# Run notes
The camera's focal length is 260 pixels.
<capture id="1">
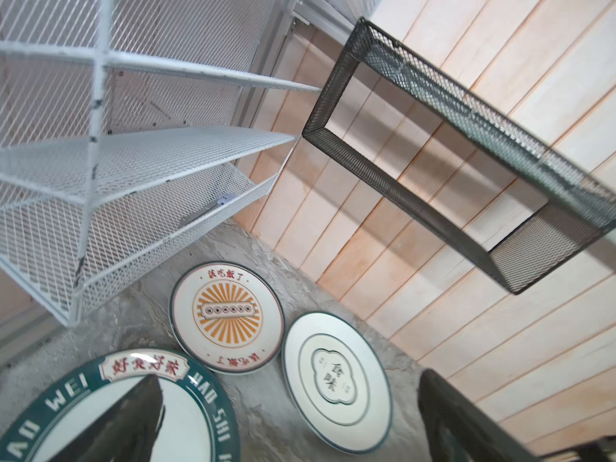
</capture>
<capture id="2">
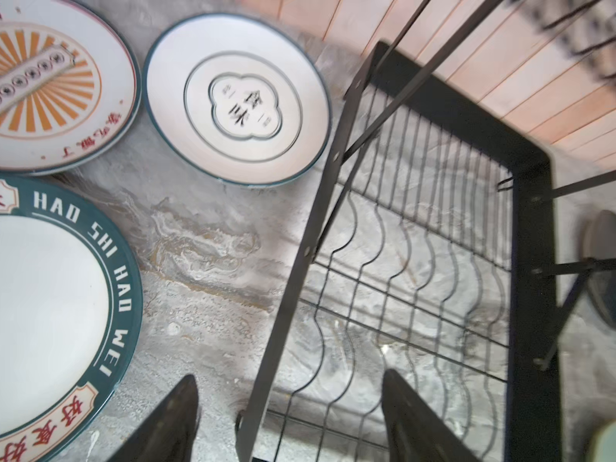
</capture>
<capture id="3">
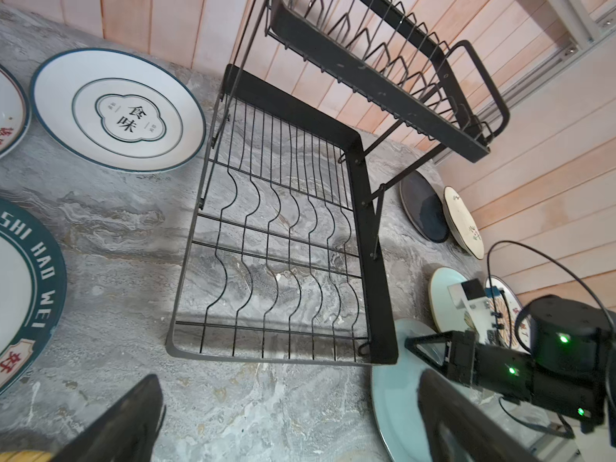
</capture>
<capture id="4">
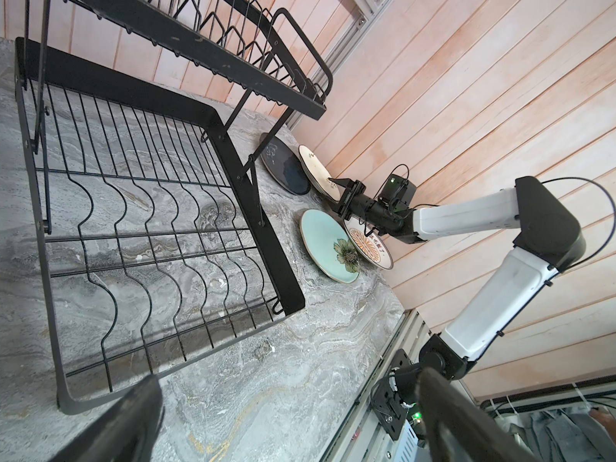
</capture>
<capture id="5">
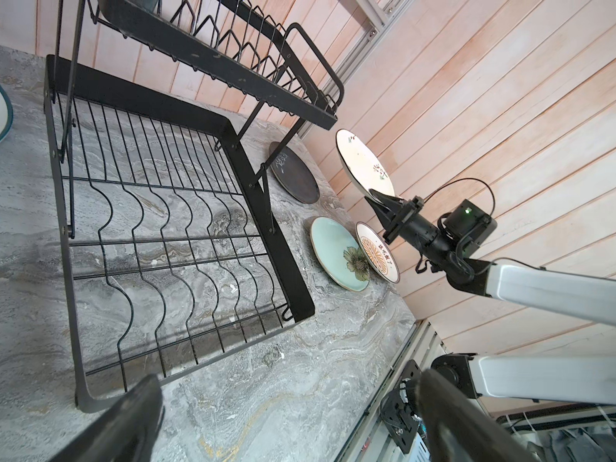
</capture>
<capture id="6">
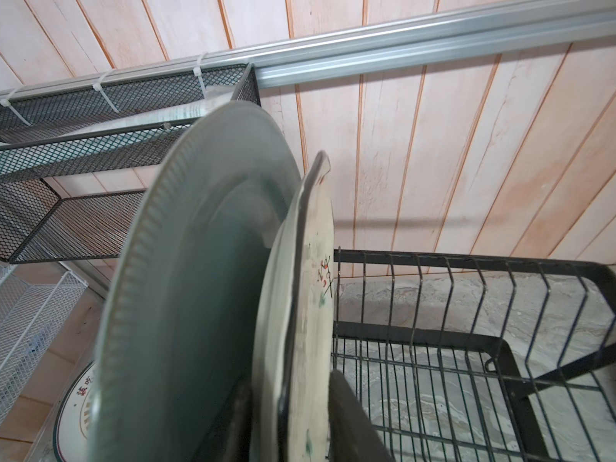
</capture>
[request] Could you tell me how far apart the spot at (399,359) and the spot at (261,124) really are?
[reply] 0.415 m
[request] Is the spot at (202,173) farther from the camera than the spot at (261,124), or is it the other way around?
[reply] the spot at (261,124)
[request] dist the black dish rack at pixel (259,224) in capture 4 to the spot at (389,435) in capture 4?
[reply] 0.414 m
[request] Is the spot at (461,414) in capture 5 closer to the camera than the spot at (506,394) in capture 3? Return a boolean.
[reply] true
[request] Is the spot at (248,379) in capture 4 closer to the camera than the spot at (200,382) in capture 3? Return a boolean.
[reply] false
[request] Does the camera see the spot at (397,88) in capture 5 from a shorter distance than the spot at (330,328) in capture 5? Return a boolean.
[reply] false
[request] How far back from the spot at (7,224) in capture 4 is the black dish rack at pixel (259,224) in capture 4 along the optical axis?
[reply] 0.202 m
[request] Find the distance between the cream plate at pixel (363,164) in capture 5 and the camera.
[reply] 0.634 m
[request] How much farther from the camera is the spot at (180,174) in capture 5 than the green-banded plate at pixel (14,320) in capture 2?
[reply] 0.274 m
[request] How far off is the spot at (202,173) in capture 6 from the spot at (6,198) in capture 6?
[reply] 0.401 m
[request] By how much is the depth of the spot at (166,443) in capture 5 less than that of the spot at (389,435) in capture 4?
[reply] 0.211 m
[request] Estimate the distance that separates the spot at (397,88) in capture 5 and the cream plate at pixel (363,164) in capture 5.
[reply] 0.317 m
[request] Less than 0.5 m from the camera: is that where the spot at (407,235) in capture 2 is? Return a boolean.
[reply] true
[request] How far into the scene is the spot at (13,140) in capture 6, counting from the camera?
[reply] 0.284 m
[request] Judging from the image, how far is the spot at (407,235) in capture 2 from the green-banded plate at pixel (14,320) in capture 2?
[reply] 0.379 m
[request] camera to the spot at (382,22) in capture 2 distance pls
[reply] 0.376 m
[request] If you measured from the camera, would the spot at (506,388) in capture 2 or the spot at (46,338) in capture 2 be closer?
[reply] the spot at (46,338) in capture 2
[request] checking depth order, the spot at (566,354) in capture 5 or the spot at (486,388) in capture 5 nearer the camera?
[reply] the spot at (486,388) in capture 5
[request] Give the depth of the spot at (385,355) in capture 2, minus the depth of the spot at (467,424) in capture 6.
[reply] -0.079 m
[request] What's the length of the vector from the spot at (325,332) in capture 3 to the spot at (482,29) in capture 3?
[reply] 0.664 m
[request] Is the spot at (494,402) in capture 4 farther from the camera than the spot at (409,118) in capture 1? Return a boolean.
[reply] true
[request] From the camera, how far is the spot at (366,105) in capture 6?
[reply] 0.326 m
